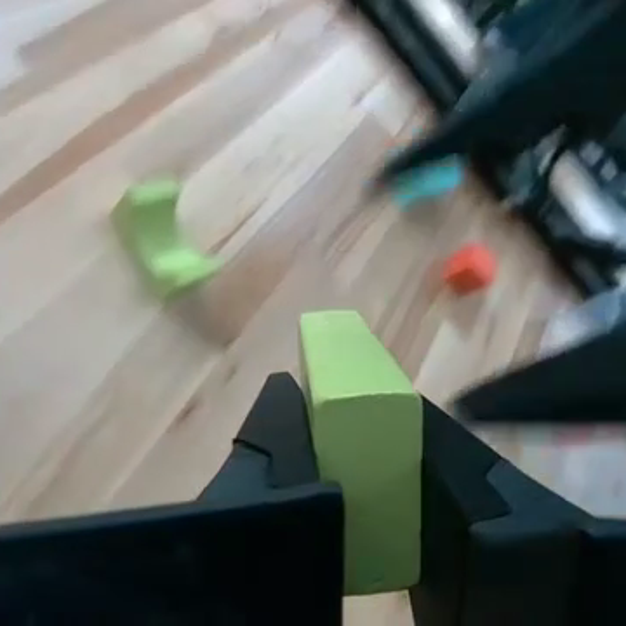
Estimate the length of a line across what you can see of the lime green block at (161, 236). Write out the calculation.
Physical size ≈ 6.4 cm
Edges: (136, 184), (187, 287)
Size in the image = sqrt((187 - 136)^2 + (287 - 184)^2) = 115 px
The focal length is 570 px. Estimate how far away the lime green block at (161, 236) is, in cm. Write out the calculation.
Distance from the camera = focal length * physical size / size in the image = 570 * 6.4 / 115 = 31.7 cm
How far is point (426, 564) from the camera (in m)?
0.078
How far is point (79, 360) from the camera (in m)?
0.291
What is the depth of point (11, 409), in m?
0.266
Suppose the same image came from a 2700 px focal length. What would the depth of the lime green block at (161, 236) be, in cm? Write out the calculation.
Distance from the camera = focal length * physical size / size in the image = 2700 * 6.4 / 115 = 150.3 cm
